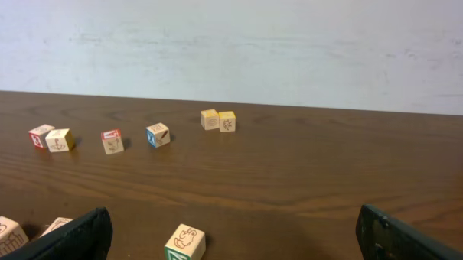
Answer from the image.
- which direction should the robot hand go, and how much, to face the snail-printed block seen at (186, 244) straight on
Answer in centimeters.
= left 4.2 and down 12.6
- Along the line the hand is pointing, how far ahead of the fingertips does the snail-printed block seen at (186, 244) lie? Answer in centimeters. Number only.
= 10.5
